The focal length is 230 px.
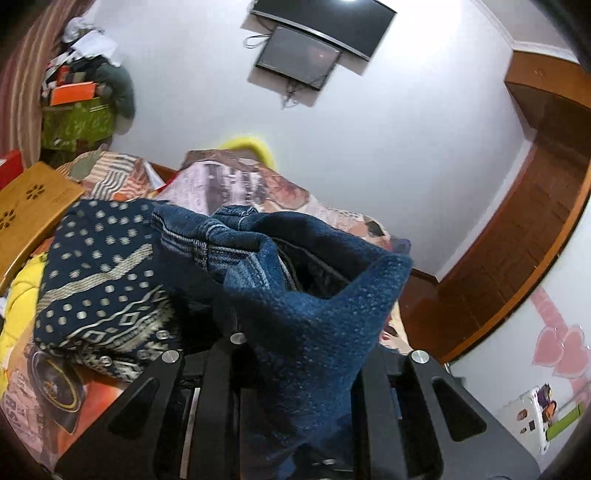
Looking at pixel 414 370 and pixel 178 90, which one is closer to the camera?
pixel 414 370

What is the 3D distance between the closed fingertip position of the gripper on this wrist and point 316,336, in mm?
76

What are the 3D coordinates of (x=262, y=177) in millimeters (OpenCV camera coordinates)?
(-97, -181, 646)

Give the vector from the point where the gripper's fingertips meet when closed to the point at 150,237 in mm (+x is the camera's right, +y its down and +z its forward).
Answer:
(-197, -36, 133)

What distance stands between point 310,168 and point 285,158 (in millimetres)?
166

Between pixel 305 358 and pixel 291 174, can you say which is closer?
pixel 305 358

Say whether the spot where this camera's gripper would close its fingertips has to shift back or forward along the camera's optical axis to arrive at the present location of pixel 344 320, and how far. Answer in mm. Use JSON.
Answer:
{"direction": "back", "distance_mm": 73}

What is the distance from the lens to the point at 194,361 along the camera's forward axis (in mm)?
68

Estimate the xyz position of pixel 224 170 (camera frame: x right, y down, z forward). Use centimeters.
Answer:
(-18.5, -17.8, 55.2)

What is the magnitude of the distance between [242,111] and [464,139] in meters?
1.56

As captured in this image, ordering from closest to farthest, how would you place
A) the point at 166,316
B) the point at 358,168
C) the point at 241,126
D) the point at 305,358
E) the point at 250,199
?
the point at 305,358 < the point at 166,316 < the point at 250,199 < the point at 241,126 < the point at 358,168

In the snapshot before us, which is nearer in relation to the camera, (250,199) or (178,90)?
(250,199)

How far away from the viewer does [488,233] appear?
152.6cm

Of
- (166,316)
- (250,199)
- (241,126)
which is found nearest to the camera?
(166,316)

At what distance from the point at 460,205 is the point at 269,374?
6.848 feet

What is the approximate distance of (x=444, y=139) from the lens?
4.028ft

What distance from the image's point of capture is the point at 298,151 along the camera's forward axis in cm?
128.8

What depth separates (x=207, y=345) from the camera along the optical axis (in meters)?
0.21

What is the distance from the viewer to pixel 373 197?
58.80 inches

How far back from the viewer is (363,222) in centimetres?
78.4

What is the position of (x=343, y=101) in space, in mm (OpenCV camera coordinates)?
(275, -788, 1111)

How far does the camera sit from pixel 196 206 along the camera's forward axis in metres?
0.46

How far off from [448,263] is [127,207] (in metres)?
2.46

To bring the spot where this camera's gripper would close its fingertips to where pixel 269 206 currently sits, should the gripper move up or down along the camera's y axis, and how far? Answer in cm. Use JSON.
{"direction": "up", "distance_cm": 12.4}

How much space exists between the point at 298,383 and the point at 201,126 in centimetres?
141.0

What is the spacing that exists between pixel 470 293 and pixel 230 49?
2.54m

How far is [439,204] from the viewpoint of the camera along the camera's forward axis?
1544mm
